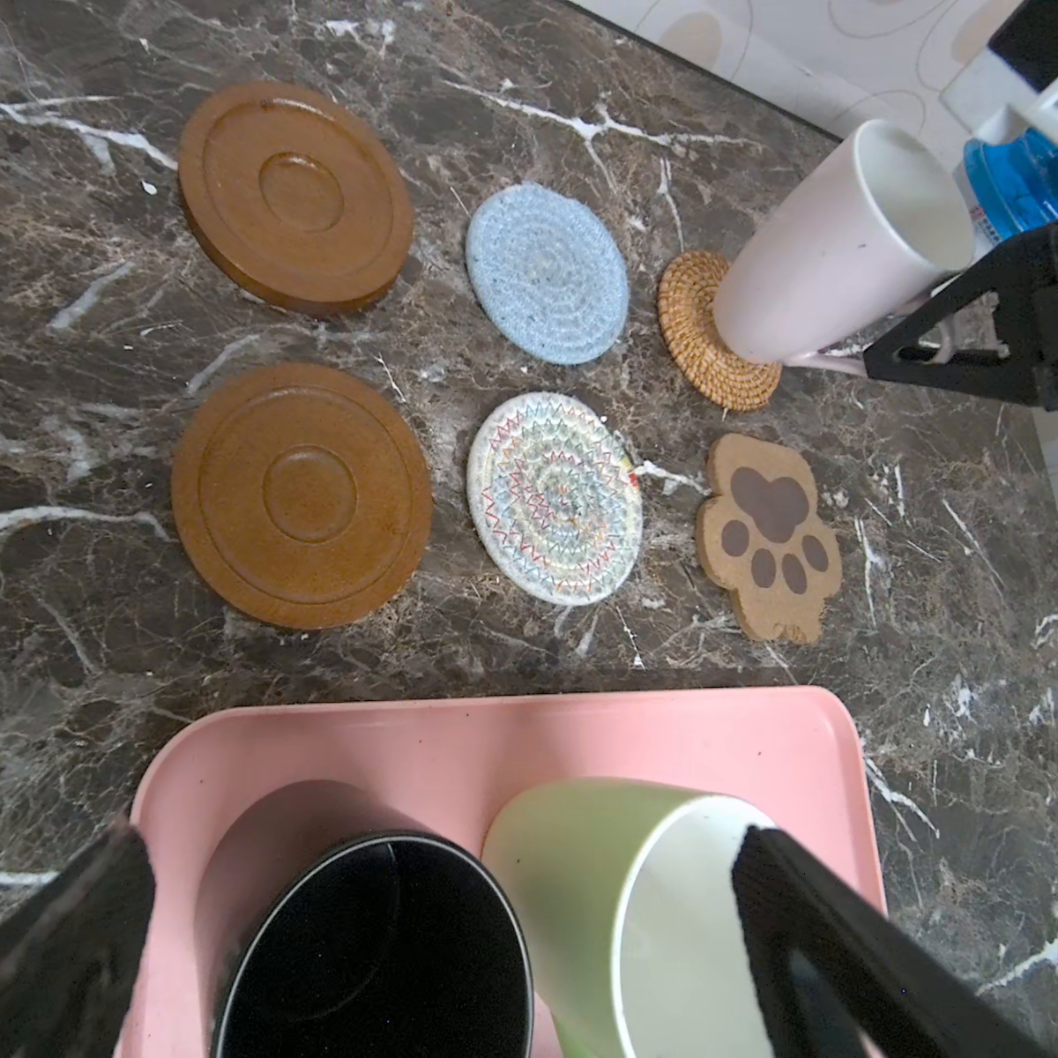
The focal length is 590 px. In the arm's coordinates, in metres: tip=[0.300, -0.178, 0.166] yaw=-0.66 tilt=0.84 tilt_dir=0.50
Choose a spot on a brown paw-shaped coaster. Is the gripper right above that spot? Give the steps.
Brown paw-shaped coaster: at (766, 541)
Spot straight below the gripper: (284, 778)
Gap right in the picture ≈ 0.283 m
Gap up in the picture ≈ 0.117 m
Picture right, in the arm's axes = (cos(yaw), sin(yaw)) = (cos(-0.66), sin(-0.66)) = (0.790, -0.613)
Picture up, in the arm's axes = (-sin(yaw), cos(yaw)) = (0.613, 0.790)
Move = gap right × picture right + gap up × picture up = 0.283 × (0.790, -0.613) + 0.117 × (0.613, 0.790) = (0.295, -0.081) m
New position = tip + move = (0.300, -0.178) + (0.295, -0.081) = (0.595, -0.259) m
Distance to move = √(0.295² + (-0.081)²) = 0.306 m
Lined up (within 0.02 m)? 0.306 ≥ 0.02, so no
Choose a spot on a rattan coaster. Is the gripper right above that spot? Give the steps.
Rattan coaster: at (731, 380)
Spot straight below the gripper: (284, 778)
Gap right in the picture ≈ 0.268 m
Gap up in the picture ≈ 0.216 m
Picture right, in the arm's axes = (cos(yaw), sin(yaw)) = (cos(-0.66), sin(-0.66)) = (0.790, -0.613)
Picture up, in the arm's axes = (-sin(yaw), cos(yaw)) = (0.613, 0.790)
Move = gap right × picture right + gap up × picture up = 0.268 × (0.790, -0.613) + 0.216 × (0.613, 0.790) = (0.344, 0.006) m
New position = tip + move = (0.300, -0.178) + (0.344, 0.006) = (0.644, -0.172) m
Distance to move = √(0.344² + 0.006²) = 0.344 m
Lined up (within 0.02 m)? 0.344 ≥ 0.02, so no
